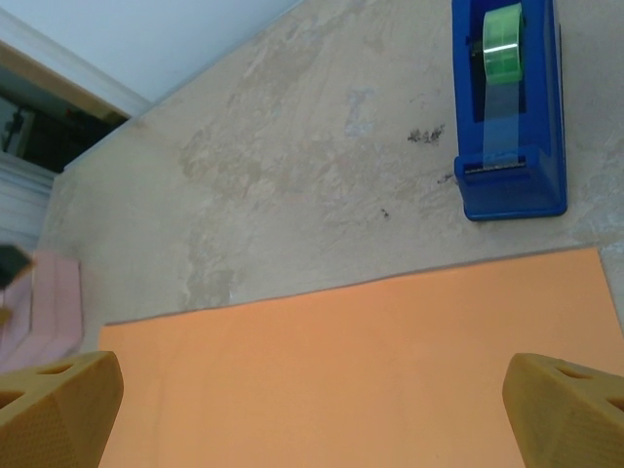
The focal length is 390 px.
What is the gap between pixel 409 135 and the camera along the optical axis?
0.33m

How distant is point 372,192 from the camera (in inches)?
13.22

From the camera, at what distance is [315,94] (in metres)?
0.42

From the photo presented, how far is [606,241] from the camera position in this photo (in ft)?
0.74

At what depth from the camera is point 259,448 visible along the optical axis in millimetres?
321

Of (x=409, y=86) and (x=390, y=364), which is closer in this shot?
(x=390, y=364)

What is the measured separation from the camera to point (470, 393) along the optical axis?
0.800 ft

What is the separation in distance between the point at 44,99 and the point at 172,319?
989mm

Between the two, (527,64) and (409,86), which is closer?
(527,64)

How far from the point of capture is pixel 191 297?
0.43 meters

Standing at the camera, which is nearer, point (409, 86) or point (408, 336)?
point (408, 336)

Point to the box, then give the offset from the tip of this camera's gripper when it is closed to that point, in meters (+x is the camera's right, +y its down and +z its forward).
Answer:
[54, 302], offset (-0.387, 0.073, 0.481)

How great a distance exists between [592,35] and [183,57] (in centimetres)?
56.0

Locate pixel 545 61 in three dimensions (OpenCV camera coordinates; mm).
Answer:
(136, -98, 220)

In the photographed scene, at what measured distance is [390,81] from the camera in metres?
0.36

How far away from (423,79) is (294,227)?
179mm

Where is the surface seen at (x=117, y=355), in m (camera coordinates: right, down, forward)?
(-0.246, 0.158, 0.488)

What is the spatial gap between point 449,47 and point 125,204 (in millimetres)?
505

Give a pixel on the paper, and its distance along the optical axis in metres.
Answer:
(351, 370), 0.296 metres
